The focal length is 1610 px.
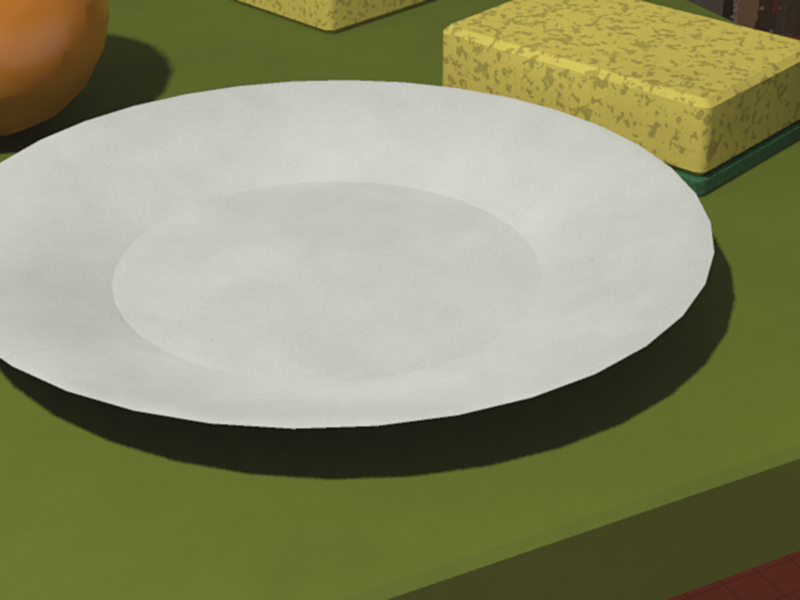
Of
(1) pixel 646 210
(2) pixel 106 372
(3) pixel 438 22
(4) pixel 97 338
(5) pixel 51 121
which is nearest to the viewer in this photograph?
(2) pixel 106 372

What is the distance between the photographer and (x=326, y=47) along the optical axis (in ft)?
1.869

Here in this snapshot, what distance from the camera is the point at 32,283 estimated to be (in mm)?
390

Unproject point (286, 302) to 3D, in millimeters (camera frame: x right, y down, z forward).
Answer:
(-28, 1, 397)

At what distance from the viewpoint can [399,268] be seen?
41.3 cm

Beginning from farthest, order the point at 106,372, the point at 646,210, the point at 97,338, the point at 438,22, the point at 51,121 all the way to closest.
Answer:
the point at 438,22 > the point at 51,121 > the point at 646,210 > the point at 97,338 > the point at 106,372

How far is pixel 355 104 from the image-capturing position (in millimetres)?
480

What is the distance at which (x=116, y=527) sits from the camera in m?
0.324

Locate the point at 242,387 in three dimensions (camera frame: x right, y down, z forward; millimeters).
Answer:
(-34, 19, 352)

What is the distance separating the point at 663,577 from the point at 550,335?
62mm

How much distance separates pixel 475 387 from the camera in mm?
342

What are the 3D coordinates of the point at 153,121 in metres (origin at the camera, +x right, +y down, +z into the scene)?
(-0.071, -0.052, 0.467)

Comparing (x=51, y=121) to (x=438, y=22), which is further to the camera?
(x=438, y=22)

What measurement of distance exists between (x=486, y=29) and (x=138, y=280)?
15.1cm

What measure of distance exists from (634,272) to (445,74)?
0.139 metres

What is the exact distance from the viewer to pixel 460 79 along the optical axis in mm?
503

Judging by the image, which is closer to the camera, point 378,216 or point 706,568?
point 706,568

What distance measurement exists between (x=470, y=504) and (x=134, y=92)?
0.826 ft

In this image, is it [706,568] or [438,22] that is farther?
[438,22]

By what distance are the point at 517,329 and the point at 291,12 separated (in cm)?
24.4

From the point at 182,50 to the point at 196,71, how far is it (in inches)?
0.87

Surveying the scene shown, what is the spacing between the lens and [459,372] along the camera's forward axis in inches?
14.11

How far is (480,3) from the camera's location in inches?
24.09
